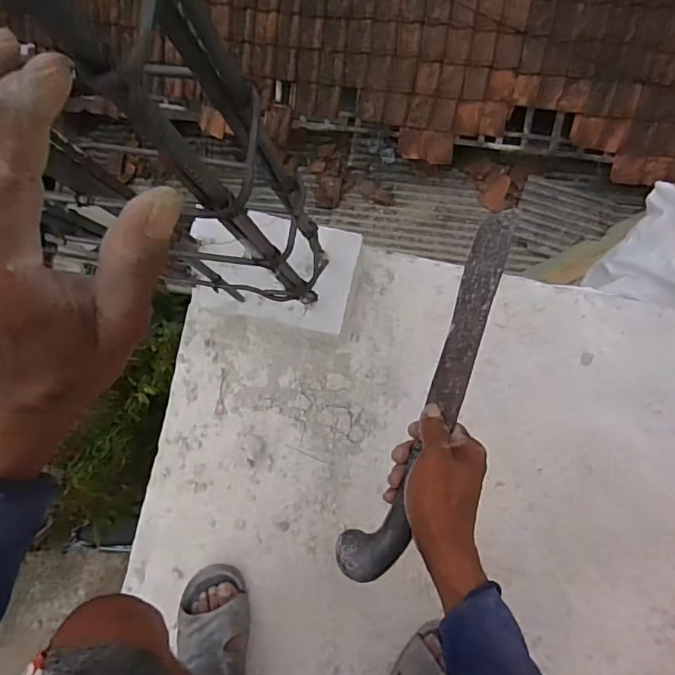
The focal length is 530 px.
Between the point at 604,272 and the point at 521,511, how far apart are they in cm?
53.7

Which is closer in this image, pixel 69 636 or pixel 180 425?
pixel 69 636

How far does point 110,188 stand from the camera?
0.569 metres

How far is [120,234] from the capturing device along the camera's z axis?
0.627 ft

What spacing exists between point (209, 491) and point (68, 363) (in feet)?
2.280

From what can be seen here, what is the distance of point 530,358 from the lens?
2.700 feet

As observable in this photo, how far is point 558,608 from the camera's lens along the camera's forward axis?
2.585ft

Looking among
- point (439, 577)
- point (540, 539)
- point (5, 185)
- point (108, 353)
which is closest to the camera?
point (5, 185)

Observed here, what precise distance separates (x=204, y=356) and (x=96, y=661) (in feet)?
1.711

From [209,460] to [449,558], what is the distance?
0.557 m

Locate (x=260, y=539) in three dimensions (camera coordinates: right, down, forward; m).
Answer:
(-0.121, 0.318, 0.834)

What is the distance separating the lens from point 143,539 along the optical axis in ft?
2.831

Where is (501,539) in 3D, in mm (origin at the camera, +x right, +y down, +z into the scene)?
(247, 305, 801)

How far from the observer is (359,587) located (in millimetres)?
835

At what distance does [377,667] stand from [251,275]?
0.627 m

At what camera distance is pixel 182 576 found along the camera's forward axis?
838mm

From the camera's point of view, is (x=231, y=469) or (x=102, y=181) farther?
(x=231, y=469)

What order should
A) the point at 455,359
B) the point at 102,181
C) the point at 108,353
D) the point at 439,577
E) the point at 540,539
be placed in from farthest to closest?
1. the point at 540,539
2. the point at 102,181
3. the point at 455,359
4. the point at 439,577
5. the point at 108,353

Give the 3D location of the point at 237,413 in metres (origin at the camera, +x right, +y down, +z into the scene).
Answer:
(-0.164, 0.124, 0.868)

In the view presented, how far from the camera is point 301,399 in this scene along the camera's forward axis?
33.58 inches

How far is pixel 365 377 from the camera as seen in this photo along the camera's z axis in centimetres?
85.2

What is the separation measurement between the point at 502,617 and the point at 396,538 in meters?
0.108

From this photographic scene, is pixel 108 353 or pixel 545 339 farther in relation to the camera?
pixel 545 339
